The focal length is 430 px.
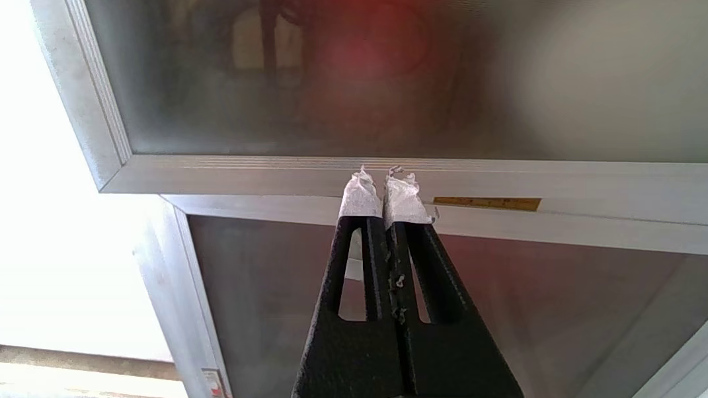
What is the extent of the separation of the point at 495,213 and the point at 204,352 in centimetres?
40.2

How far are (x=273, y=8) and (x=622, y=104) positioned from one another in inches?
10.44

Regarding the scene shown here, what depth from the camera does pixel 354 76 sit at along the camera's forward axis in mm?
319

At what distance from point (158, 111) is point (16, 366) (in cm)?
104.4

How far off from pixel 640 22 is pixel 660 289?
26.8 centimetres

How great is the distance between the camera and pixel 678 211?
35.8 cm

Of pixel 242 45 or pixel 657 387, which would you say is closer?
pixel 242 45

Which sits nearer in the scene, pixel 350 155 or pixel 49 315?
pixel 350 155

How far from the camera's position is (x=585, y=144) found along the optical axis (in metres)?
0.344

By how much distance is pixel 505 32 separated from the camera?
0.294m

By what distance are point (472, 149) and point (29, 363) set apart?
117.0cm

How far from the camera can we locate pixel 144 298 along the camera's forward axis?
0.840 m

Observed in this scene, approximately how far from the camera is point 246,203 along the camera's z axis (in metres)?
0.382

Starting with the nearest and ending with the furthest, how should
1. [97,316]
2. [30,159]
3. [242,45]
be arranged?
[242,45] → [30,159] → [97,316]

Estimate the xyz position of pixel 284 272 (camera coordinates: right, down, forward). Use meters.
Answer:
(-0.072, 0.076, 0.436)

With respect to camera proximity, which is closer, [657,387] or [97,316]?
[657,387]

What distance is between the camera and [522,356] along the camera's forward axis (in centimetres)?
50.4

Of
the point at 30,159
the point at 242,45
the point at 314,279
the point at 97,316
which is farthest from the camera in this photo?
the point at 97,316

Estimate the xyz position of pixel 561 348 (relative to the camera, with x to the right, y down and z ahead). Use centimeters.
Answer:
(23.9, 17.2, 49.0)

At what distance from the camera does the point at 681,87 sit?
1.027ft

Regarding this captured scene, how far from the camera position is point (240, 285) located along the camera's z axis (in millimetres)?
454

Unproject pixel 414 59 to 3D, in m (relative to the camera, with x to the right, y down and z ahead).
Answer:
(0.043, -0.100, 0.308)

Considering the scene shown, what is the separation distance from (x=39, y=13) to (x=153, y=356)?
88.8 cm
